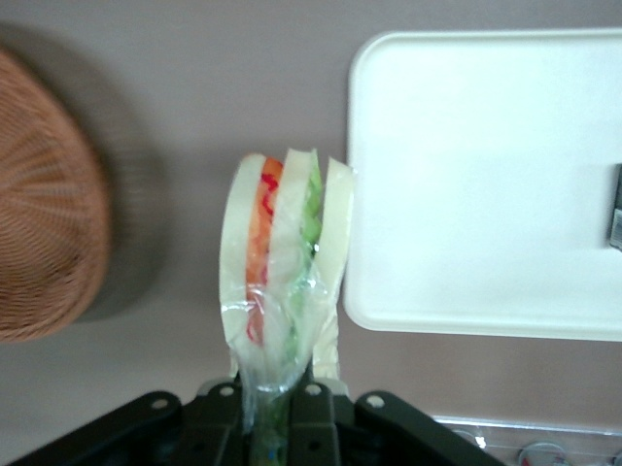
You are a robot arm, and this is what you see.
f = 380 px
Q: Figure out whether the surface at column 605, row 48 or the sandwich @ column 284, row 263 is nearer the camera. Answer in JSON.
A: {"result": "sandwich @ column 284, row 263"}
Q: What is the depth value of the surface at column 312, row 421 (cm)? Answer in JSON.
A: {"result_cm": 10.5}
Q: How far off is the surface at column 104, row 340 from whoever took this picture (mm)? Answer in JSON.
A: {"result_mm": 433}
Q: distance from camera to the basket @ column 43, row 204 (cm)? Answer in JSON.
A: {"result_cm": 36.4}
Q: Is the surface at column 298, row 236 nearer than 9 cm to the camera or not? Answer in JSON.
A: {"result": false}
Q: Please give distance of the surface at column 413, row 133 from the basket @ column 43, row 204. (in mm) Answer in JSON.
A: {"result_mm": 355}
